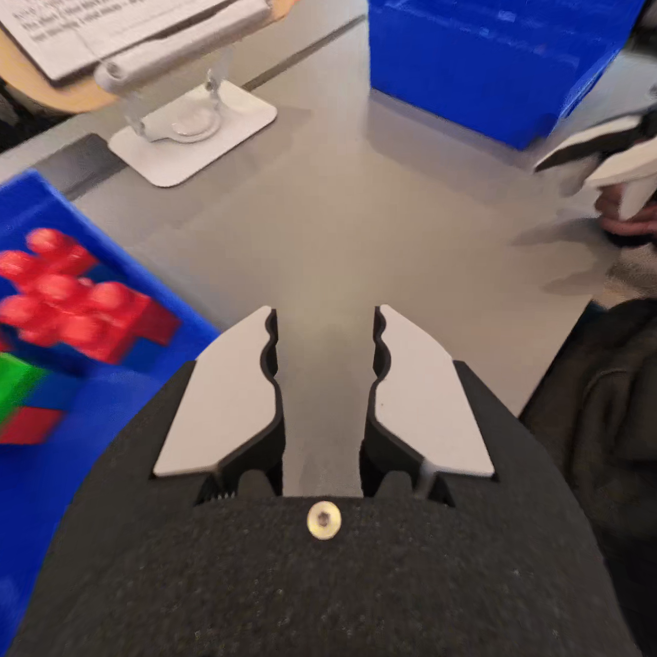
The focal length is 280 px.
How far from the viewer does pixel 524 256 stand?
12.28 inches

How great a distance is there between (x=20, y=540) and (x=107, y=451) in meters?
0.249

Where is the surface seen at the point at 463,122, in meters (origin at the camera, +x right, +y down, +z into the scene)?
(0.196, -0.299, 0.400)

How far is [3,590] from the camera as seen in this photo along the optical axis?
17.1cm

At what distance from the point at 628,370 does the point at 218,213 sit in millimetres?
507

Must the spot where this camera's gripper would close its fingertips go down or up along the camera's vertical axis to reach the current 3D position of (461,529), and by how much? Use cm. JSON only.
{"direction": "down", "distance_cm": 4.4}

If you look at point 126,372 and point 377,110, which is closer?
point 126,372

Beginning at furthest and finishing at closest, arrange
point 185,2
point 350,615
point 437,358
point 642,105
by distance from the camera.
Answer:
1. point 642,105
2. point 185,2
3. point 437,358
4. point 350,615

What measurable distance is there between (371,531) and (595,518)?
34.6 cm

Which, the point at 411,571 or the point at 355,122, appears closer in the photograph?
the point at 411,571

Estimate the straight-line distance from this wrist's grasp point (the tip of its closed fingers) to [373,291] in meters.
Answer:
0.170

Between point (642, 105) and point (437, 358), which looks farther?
point (642, 105)

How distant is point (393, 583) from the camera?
0.042 meters

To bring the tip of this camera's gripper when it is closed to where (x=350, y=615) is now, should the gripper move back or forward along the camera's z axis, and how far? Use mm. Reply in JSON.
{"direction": "back", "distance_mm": 104}

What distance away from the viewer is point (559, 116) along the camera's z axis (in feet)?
1.060

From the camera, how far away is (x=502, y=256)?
313mm

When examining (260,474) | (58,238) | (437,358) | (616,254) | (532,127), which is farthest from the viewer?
(532,127)

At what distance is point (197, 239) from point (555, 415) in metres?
0.471

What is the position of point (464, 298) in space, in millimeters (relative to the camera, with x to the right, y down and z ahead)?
(145, -32, 294)

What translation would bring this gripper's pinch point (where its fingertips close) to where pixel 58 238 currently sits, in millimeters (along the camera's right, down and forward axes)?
(-246, -73, 109)

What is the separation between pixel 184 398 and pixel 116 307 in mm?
197

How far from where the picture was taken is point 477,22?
17.72 inches

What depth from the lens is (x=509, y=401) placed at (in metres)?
0.251

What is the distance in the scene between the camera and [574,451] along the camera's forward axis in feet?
0.944

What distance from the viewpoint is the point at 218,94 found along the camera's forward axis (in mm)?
445

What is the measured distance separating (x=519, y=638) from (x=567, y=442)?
361mm

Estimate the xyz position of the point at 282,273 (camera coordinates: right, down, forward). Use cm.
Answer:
(-5.3, -6.3, 31.7)
